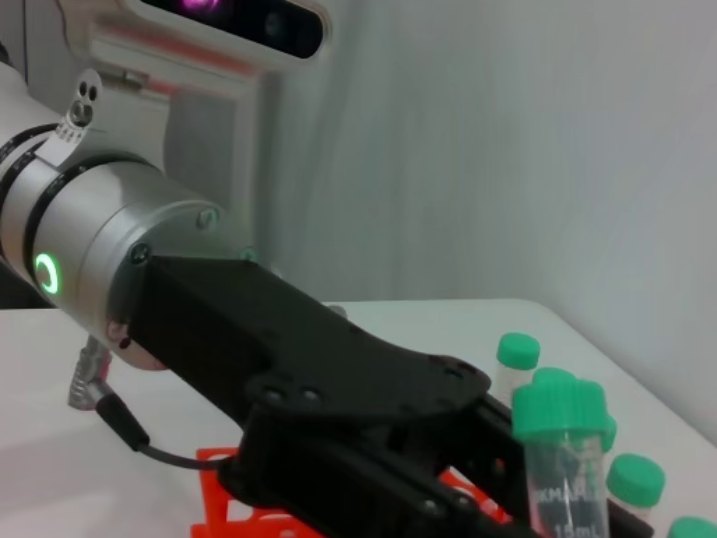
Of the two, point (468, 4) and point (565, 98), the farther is point (468, 4).
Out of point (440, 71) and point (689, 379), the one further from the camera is point (440, 71).
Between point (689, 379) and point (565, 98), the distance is two hundred sixty-eight millimetres.
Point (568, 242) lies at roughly seven hundred forty millimetres from the camera.
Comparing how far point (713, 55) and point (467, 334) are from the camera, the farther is point (467, 334).
